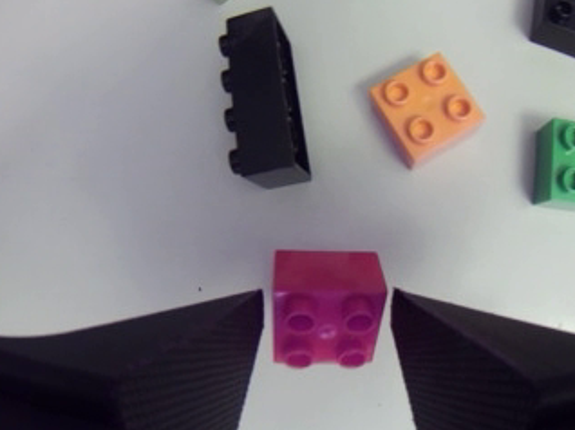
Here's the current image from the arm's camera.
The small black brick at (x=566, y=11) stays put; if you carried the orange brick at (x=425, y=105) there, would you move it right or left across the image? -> right
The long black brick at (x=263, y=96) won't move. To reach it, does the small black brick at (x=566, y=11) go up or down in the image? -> down
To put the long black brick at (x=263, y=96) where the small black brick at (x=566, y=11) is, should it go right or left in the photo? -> right
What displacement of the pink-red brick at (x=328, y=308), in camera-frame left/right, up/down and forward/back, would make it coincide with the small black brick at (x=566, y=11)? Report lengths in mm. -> right 99; up 114; forward 7
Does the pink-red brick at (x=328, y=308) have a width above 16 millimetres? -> yep
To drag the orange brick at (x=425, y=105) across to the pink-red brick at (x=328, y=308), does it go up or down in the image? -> down
